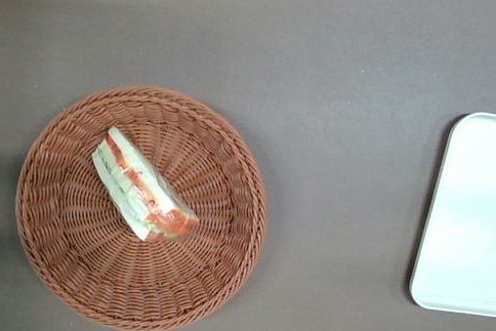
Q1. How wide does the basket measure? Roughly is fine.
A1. About 11 in.

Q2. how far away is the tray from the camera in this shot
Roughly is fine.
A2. About 21 in.

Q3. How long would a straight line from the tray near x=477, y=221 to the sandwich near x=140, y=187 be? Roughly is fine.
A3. About 18 in.

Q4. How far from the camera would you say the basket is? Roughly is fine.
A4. About 21 in.

